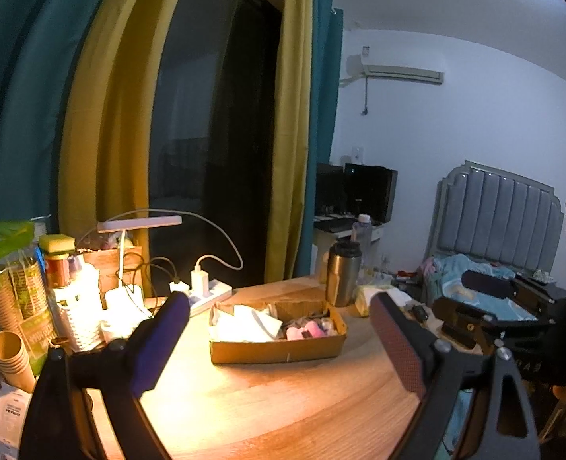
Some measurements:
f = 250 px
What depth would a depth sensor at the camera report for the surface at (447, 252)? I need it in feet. 6 ft.
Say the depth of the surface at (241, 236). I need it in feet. 4 ft.
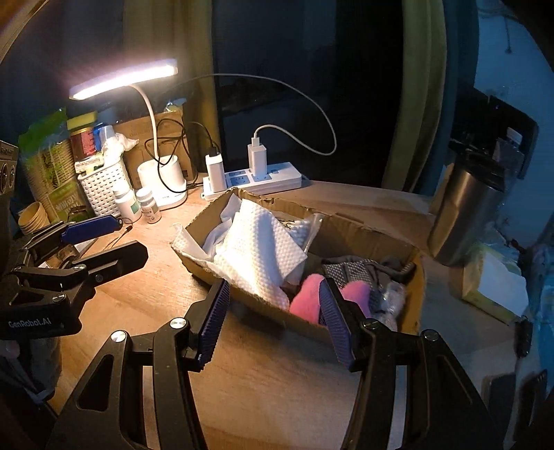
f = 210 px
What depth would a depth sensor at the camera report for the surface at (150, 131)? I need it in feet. 1 ft.
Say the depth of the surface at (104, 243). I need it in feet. 1 ft.
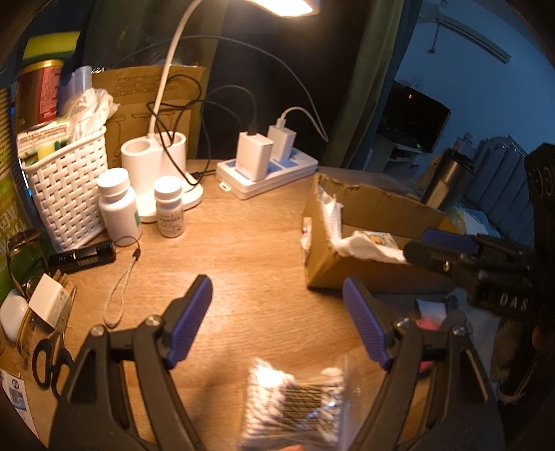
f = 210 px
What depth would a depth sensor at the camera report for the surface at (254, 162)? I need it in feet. 1 ft.
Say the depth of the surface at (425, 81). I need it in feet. 4 ft.
